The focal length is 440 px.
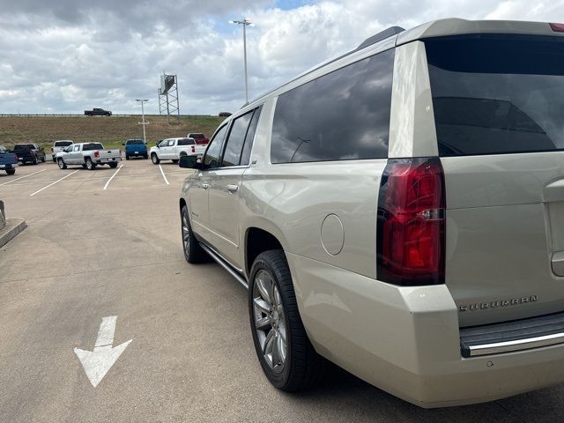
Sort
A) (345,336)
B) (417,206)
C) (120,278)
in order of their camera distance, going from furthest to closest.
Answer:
1. (120,278)
2. (345,336)
3. (417,206)

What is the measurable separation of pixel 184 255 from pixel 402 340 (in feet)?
16.5

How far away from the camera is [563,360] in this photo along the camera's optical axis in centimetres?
184

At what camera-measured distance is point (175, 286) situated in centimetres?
508

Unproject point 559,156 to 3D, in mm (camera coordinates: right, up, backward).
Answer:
(1203, 239, -1898)

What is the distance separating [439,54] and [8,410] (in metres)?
3.18

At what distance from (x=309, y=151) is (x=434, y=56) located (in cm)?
88

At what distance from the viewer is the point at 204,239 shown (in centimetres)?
497

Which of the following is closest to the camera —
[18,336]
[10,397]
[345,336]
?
[345,336]

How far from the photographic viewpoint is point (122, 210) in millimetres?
11492

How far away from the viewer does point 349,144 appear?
7.17 feet

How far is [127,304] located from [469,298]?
3.69 metres

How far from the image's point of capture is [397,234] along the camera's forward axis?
1.81 metres

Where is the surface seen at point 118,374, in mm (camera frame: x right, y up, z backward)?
(-1170, -1170, -3129)

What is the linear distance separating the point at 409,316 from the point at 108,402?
6.85 feet

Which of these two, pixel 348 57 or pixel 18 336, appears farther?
pixel 18 336

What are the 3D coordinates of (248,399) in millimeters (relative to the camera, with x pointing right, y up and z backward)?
(-214, -1187, -2758)

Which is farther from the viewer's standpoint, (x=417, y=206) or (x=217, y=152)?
(x=217, y=152)

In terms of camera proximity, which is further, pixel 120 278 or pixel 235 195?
pixel 120 278

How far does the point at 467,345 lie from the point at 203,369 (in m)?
2.01

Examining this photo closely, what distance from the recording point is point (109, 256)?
664cm

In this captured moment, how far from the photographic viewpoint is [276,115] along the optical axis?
316 centimetres

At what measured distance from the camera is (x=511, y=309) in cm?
188
